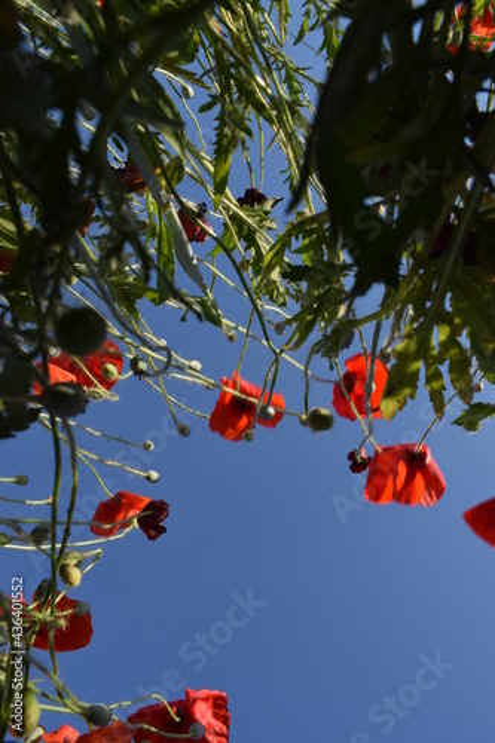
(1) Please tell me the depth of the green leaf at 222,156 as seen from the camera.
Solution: 842 millimeters
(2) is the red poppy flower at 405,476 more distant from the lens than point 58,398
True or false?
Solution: true
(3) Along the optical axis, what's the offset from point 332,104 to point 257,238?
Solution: 530 millimeters
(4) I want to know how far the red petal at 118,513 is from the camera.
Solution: 1052 millimeters
